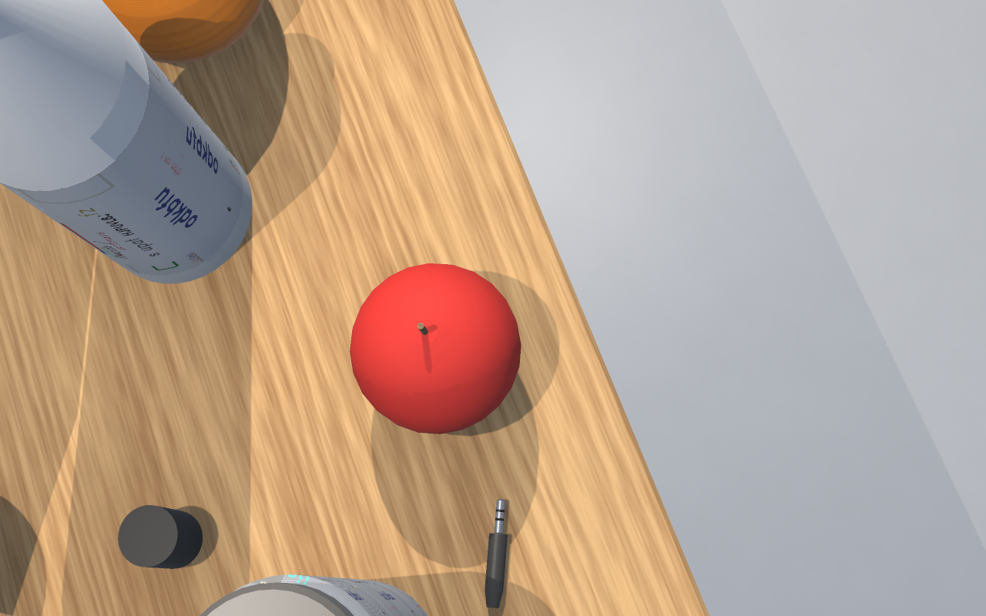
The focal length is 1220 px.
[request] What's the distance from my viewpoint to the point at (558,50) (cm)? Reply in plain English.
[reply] From the lens, the point at (558,50) is about 146.0 cm away.
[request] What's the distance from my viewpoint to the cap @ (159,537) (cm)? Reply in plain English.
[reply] From the lens, the cap @ (159,537) is about 48.0 cm away.
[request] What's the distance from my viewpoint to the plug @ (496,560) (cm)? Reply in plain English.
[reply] From the lens, the plug @ (496,560) is about 49.0 cm away.
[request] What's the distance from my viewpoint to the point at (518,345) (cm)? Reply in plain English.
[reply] From the lens, the point at (518,345) is about 48.0 cm away.
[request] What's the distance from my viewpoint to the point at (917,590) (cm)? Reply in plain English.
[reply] From the lens, the point at (917,590) is about 128.2 cm away.
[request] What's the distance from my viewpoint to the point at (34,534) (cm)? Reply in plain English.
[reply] From the lens, the point at (34,534) is about 51.7 cm away.
